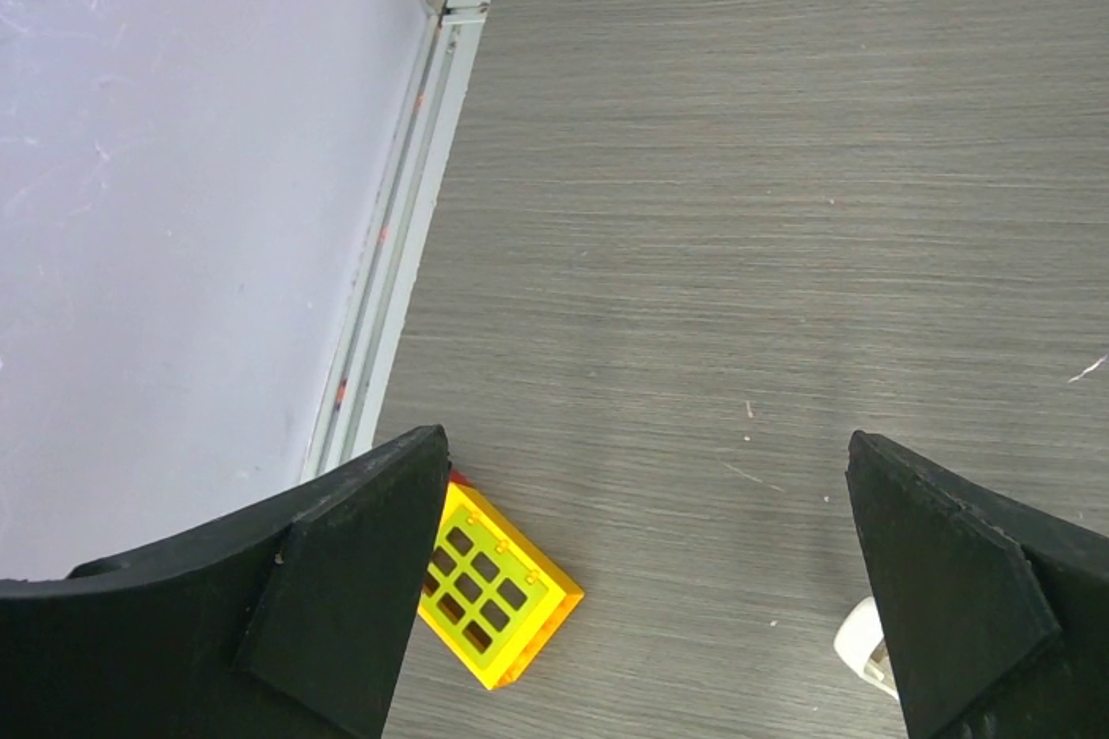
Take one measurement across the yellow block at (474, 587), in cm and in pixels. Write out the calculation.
Real span ~ 6.7 cm
Edge pixels: (436, 629), (523, 536)
Span in pixels = sqrt((523 - 436)**2 + (629 - 536)**2) = 127 px
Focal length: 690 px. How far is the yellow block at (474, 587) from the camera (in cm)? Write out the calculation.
Distance from the camera = focal length * real span / span in pixels = 690 * 6.7 / 127 = 36.4 cm
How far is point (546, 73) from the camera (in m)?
0.516
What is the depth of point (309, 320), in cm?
50.9
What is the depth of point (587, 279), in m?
0.453
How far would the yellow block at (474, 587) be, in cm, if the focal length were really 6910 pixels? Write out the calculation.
Distance from the camera = focal length * real span / span in pixels = 6910 * 6.7 / 127 = 364.5 cm
